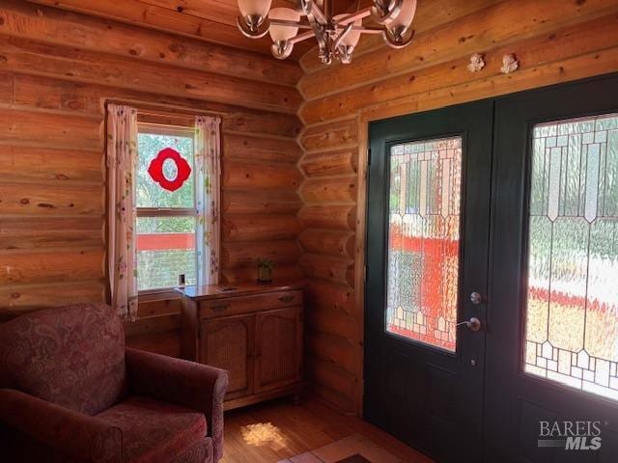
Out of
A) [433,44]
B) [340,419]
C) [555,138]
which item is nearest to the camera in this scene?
[555,138]

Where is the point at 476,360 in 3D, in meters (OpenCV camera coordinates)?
(0.94, 0.72, 2.59)

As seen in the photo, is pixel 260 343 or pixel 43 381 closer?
pixel 43 381

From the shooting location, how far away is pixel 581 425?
2.14 meters

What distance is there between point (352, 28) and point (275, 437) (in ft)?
8.58

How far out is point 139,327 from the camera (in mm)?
3311

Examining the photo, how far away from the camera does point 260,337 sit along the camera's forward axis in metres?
3.43

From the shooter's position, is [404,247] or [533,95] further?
[404,247]

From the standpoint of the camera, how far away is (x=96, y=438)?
1884 mm

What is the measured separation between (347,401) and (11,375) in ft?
7.35

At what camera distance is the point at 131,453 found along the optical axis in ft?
6.58

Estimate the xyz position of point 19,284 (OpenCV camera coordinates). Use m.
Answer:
(-1.79, 0.33, 2.85)

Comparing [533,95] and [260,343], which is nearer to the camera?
[533,95]

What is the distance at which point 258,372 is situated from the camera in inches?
135

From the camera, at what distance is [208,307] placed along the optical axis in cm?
318

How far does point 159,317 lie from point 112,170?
1.11m

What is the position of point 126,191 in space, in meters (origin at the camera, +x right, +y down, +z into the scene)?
(-1.25, -0.27, 3.16)

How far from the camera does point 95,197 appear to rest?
3084 mm

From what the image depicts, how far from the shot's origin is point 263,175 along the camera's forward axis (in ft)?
12.7

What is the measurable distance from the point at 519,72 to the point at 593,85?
1.27ft

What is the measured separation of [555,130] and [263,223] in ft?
7.61

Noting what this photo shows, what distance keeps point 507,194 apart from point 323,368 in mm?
2126

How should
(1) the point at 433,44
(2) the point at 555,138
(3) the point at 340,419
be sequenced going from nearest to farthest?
(2) the point at 555,138, (1) the point at 433,44, (3) the point at 340,419
